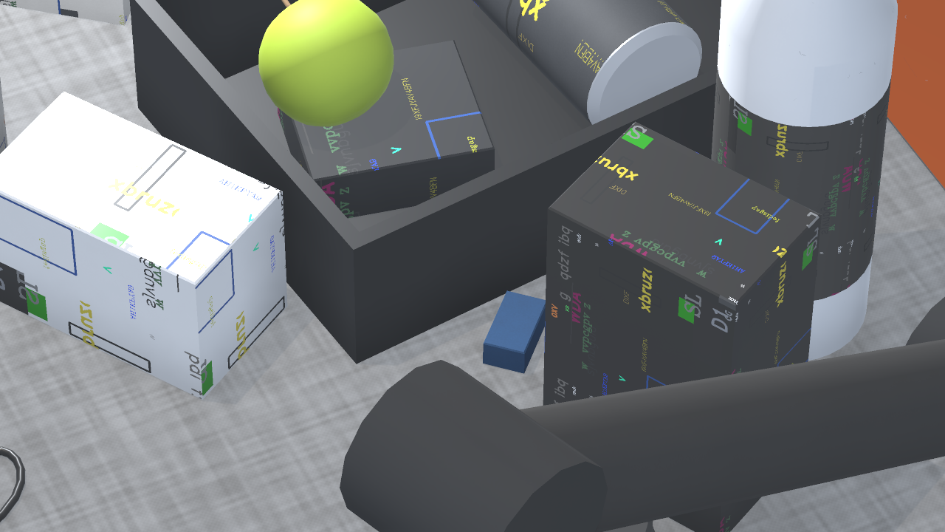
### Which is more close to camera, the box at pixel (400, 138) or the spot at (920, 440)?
The spot at (920, 440).

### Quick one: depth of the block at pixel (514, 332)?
1.86 metres.

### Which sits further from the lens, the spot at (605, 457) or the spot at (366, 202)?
The spot at (366, 202).

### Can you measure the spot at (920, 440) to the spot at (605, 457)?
0.24 metres.

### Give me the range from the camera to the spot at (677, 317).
1.71 metres.

